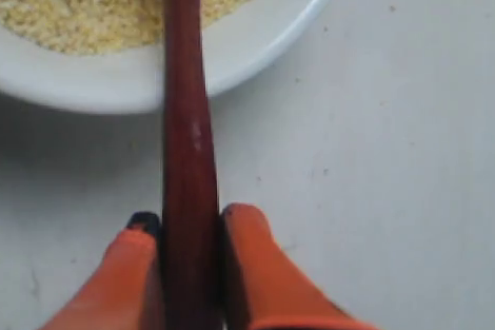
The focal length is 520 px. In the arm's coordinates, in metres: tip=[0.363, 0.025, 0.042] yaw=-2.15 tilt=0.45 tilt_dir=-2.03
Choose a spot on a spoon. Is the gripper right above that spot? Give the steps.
Spoon: at (186, 121)
Where the gripper would land: (111, 162)
Error right in the image: about -0.004 m
Error up in the image: about 0.034 m
Image right, in the arm's axes = (cos(yaw), sin(yaw)) = (cos(-2.15), sin(-2.15)) = (-0.547, -0.837)
Image up, in the arm's axes = (-sin(yaw), cos(yaw)) = (0.837, -0.547)
Move = error right * image right + error up * image up = -0.004 * (-0.547, -0.837) + 0.034 * (0.837, -0.547) = (0.031, -0.015) m
Goal = tip + move = (0.363, 0.025) + (0.031, -0.015) = (0.394, 0.010) m
Length of the move = sqrt(0.031^2 + (-0.015)^2) = 0.034 m
Lined up (within 0.02 m)? 0.034 >= 0.02, so no
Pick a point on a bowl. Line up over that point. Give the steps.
Bowl: at (273, 27)
Where the gripper would land: (111, 162)
Error right in the image: about 0.023 m
Error up in the image: about 0.051 m
Image right, in the arm's axes = (cos(yaw), sin(yaw)) = (cos(-2.15), sin(-2.15)) = (-0.547, -0.837)
Image up, in the arm's axes = (-sin(yaw), cos(yaw)) = (0.837, -0.547)
Move = error right * image right + error up * image up = 0.023 * (-0.547, -0.837) + 0.051 * (0.837, -0.547) = (0.030, -0.047) m
Goal = tip + move = (0.363, 0.025) + (0.030, -0.047) = (0.393, -0.022) m
Length of the move = sqrt(0.030^2 + (-0.047)^2) = 0.056 m
Lined up already (within 0.02 m)? 0.056 >= 0.02, so no
